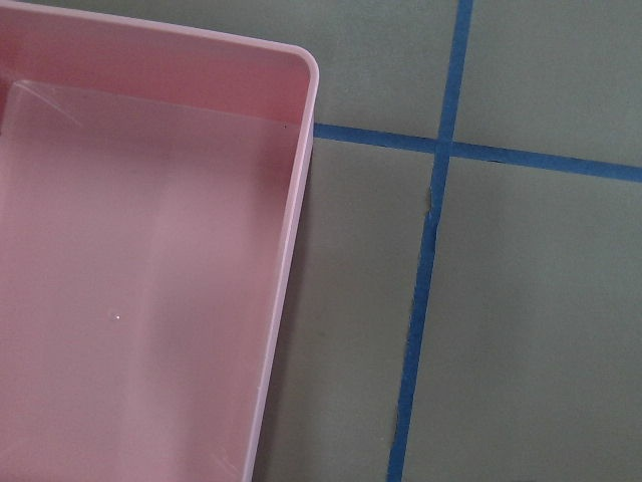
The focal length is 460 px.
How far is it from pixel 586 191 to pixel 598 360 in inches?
4.50

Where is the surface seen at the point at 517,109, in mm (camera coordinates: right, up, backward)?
(133, 89, -318)

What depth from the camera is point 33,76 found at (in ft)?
1.058

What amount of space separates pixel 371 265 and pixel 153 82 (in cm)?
18.7

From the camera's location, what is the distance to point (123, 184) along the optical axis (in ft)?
1.072

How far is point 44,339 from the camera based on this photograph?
0.325 meters

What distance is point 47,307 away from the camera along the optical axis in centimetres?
32.6

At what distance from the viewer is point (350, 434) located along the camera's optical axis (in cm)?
31.7

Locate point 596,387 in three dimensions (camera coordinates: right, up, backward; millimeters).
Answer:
(184, -99, -310)

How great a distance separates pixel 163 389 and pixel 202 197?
13.5 centimetres

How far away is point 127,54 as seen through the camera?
0.266 metres

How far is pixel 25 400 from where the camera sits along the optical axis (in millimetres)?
324

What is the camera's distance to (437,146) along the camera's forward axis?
0.320 metres

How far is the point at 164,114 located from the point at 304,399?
221 millimetres

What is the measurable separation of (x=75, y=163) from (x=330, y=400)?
24.4 centimetres

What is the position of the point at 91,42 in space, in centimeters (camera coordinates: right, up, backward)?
(-12.9, 11.0, -25.9)

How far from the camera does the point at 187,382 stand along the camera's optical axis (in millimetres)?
320

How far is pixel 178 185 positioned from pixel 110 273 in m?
0.078
